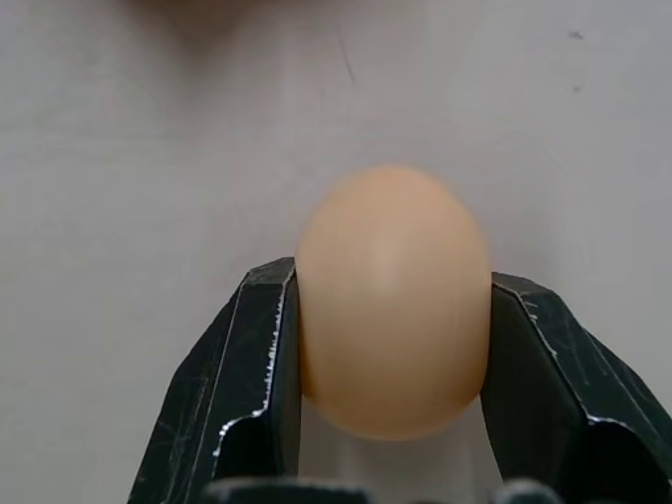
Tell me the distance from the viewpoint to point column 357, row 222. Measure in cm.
8.4 centimetres

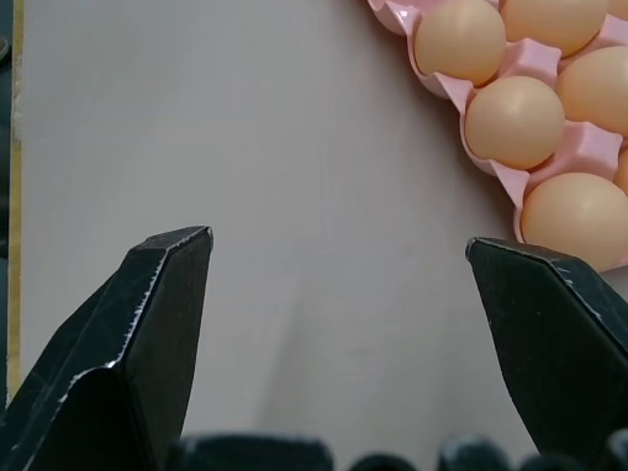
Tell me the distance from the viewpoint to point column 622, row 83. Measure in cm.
19.1 centimetres

